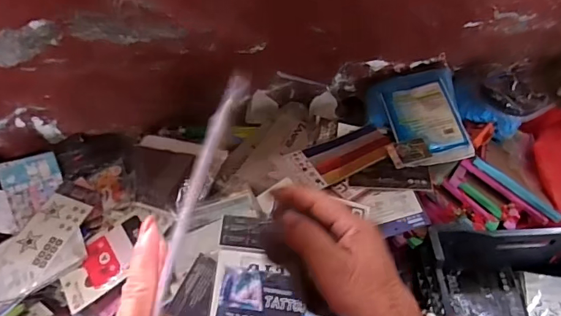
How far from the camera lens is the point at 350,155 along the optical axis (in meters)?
0.92

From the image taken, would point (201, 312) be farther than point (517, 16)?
No

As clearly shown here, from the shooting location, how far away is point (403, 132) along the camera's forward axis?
37.74 inches

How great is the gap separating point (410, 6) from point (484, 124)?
1.084 ft

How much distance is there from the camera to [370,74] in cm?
109.6

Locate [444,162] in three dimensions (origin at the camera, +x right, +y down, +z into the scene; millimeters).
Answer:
(339, 9, 887)

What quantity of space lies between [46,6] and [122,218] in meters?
0.39

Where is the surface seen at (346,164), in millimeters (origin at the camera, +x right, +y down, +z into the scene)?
(137, 12, 903)

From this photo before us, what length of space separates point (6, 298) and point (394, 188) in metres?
0.71

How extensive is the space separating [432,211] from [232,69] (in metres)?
0.51

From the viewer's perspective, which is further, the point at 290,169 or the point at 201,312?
the point at 290,169

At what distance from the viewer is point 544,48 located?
4.026ft

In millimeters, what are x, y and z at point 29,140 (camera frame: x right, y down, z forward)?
(-503, -37, 994)

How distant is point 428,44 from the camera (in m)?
1.07

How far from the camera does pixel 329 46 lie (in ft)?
3.30

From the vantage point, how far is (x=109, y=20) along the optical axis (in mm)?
841

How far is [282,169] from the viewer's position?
34.55 inches

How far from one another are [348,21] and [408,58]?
0.22 metres

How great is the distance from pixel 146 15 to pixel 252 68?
0.23 m

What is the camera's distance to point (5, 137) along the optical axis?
3.204 ft

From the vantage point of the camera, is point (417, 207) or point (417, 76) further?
point (417, 76)

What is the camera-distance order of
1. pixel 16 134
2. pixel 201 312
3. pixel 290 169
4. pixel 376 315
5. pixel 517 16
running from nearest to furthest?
pixel 376 315 → pixel 201 312 → pixel 290 169 → pixel 16 134 → pixel 517 16

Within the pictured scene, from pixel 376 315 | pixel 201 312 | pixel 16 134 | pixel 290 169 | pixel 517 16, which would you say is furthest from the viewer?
pixel 517 16
